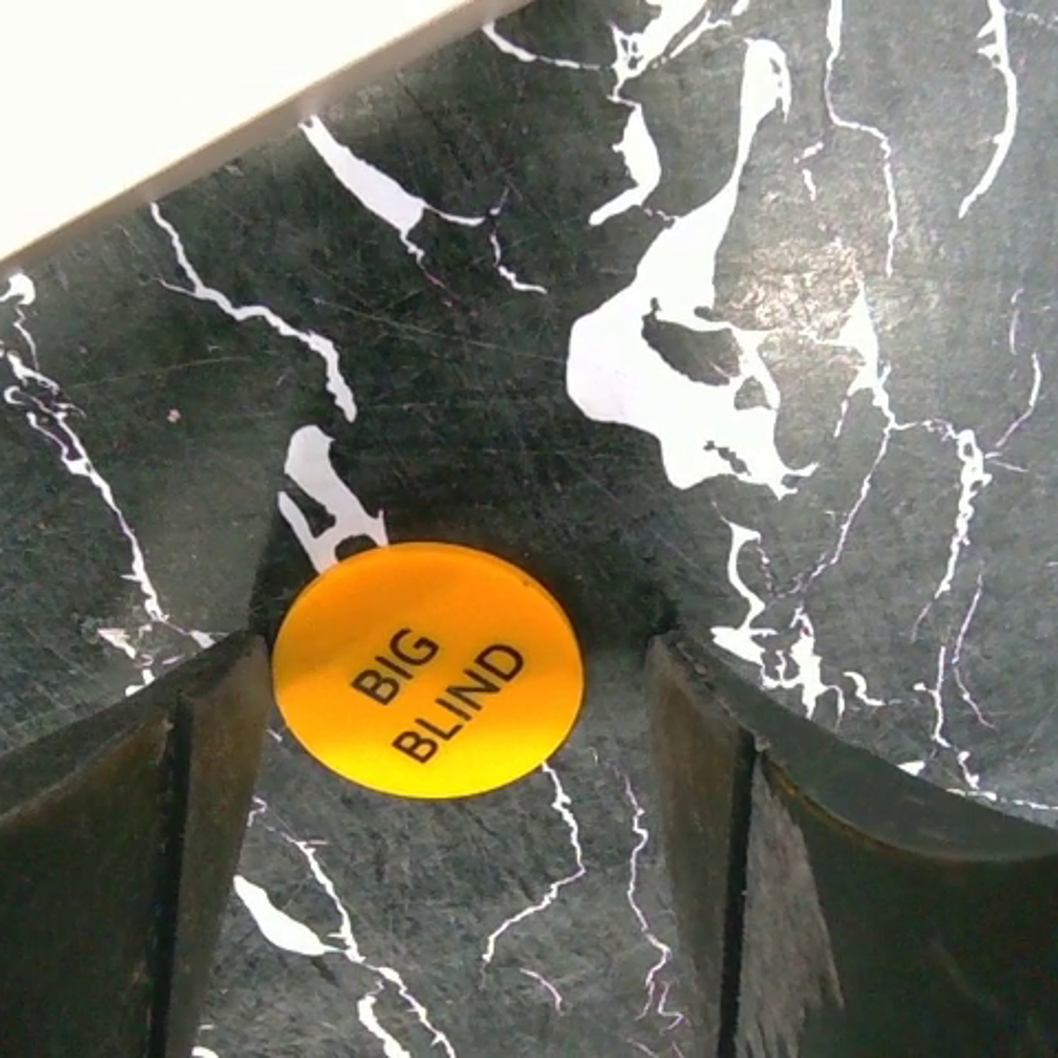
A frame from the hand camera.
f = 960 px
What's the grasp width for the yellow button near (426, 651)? ~4.7 centimetres
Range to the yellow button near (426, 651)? ~14.4 centimetres
